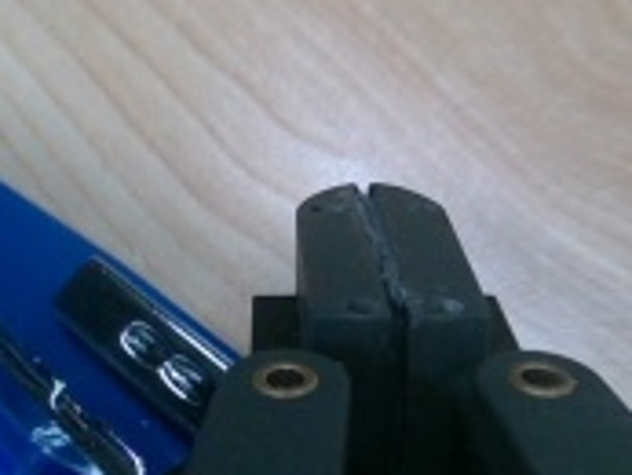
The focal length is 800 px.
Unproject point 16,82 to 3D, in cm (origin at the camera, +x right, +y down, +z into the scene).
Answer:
(-5.8, -3.0, 15.1)

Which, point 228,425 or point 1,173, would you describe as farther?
point 1,173

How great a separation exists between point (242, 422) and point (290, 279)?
54mm

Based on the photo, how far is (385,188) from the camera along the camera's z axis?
104 mm

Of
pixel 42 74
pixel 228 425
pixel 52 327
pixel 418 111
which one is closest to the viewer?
pixel 228 425

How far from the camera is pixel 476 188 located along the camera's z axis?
12.1 centimetres

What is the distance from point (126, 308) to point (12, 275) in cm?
2.1

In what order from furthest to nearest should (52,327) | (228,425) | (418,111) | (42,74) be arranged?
(42,74)
(418,111)
(52,327)
(228,425)

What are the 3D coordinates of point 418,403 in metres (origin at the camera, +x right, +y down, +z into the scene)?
(0.010, 0.016, 0.077)

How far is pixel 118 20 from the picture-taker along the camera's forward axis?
15.3 cm

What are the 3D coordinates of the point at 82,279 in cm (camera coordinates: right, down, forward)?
(-2.9, 0.5, 9.7)

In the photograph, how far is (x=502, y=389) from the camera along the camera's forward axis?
2.78 inches

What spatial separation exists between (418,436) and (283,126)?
0.069 m

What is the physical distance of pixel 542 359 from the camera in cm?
7.5

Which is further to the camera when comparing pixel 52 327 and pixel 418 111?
pixel 418 111

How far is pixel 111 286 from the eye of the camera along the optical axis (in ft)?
0.317

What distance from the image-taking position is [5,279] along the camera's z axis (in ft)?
0.347

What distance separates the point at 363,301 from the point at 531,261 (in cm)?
4.4

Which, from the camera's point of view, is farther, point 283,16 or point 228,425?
point 283,16

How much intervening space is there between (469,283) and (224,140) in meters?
0.066

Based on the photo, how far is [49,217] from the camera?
0.125m

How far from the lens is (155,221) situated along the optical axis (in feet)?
0.426

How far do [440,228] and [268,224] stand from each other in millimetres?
41
